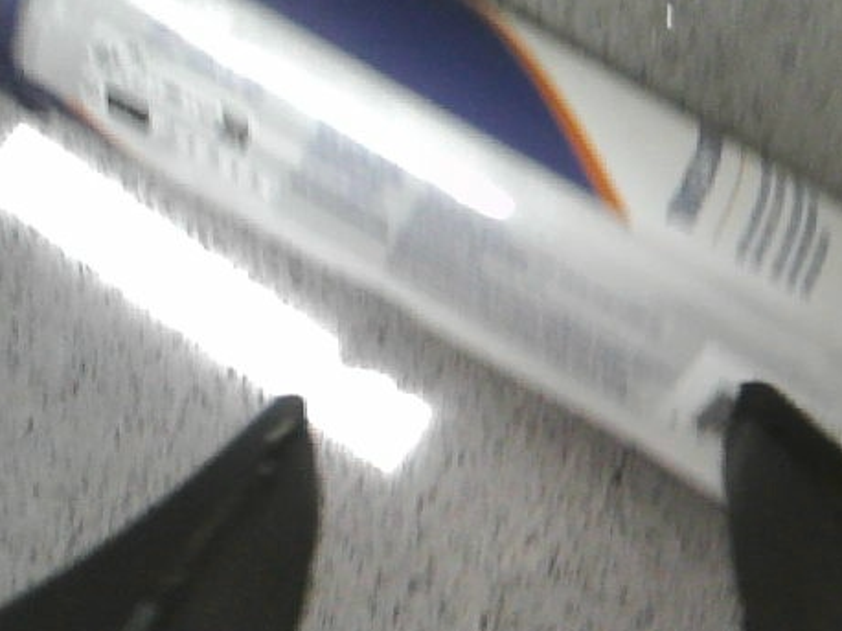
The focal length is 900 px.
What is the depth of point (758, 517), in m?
0.105
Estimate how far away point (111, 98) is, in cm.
18.2
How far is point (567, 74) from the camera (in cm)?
18.8
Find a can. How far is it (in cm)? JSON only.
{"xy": [346, 98], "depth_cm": 17.6}
